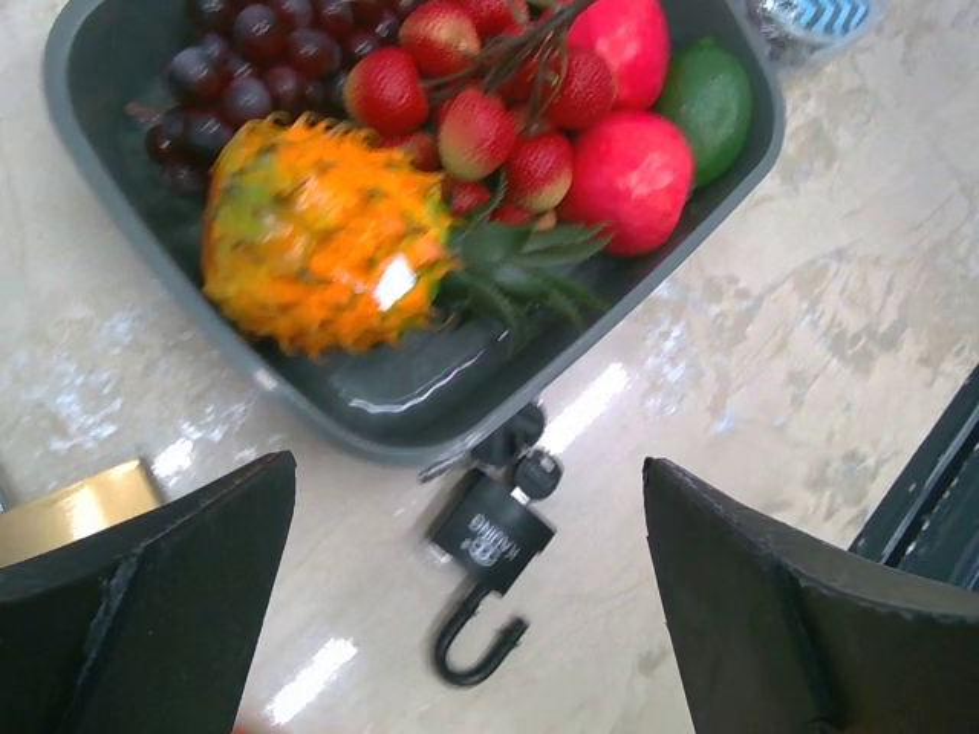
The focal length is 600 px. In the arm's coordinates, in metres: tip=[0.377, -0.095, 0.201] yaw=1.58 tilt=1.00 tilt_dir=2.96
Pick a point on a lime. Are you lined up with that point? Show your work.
Lime: pixel (705, 98)
Where the gripper would land if it went straight down: (397, 461)
Offset right in the picture ≈ 0.172 m
Offset up in the picture ≈ 0.208 m
Picture right, in the arm's axes = (cos(yaw), sin(yaw)) = (cos(1.58), sin(1.58)) = (-0.009, 1.000)
Picture up, in the arm's axes = (-sin(yaw), cos(yaw)) = (-1.000, -0.009)
Move = offset right · picture right + offset up · picture up = 0.172 · (-0.009, 1.000) + 0.208 · (-1.000, -0.009) = (-0.210, 0.170) m
New position = tip + move = (0.377, -0.095) + (-0.210, 0.170) = (0.167, 0.075) m
Distance to move = √((-0.210)² + 0.170²) = 0.270 m
Lined up (within 0.02 m)? 0.270 ≥ 0.02, so no
